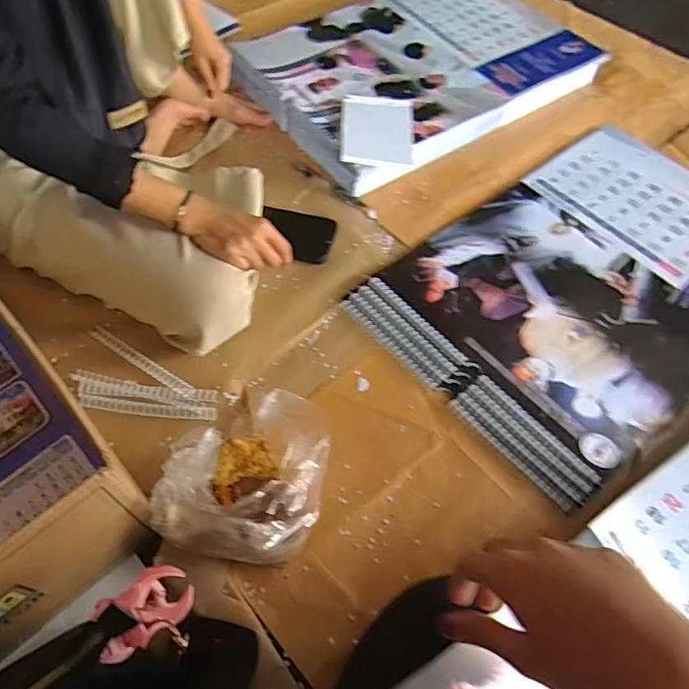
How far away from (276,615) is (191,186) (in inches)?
24.80

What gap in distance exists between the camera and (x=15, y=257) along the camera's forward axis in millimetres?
674

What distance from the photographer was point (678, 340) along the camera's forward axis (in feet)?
2.310

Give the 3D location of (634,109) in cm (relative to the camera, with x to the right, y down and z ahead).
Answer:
(49.2, -39.8, 97.0)

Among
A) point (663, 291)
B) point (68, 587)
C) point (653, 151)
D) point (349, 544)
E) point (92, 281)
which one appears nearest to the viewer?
point (68, 587)

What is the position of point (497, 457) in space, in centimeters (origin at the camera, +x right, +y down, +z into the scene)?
(17.0, 12.7, 60.4)

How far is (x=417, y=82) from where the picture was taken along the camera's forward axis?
35.80 inches

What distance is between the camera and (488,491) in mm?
582

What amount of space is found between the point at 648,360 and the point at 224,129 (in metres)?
0.718

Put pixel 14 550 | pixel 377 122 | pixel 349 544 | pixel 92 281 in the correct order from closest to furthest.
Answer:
pixel 14 550
pixel 349 544
pixel 92 281
pixel 377 122

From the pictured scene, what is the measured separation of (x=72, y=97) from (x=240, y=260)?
0.260 meters

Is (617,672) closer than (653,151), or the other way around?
(617,672)

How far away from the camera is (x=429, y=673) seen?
0.337 meters

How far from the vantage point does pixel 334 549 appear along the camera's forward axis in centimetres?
54.3

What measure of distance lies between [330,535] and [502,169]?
629 millimetres

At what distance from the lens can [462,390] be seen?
2.115 ft

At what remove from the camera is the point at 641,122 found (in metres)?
0.954

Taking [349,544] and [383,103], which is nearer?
[349,544]

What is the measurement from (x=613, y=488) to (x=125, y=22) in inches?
34.29

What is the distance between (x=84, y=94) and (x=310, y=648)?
645 mm

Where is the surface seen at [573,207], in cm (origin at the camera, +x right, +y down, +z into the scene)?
(33.7, -20.0, 82.5)

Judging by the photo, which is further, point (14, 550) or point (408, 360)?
point (408, 360)

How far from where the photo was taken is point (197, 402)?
624mm
